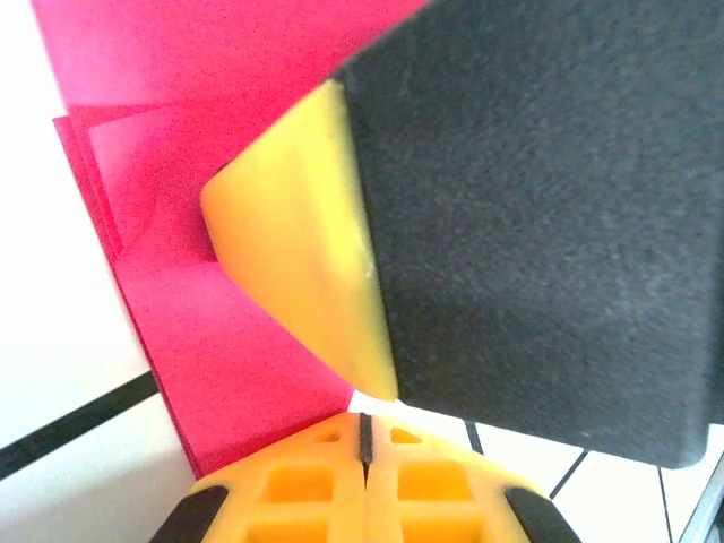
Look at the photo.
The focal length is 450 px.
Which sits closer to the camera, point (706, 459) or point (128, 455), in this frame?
point (128, 455)
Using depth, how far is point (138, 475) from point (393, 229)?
6.1 cm
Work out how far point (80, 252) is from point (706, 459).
29.8 cm
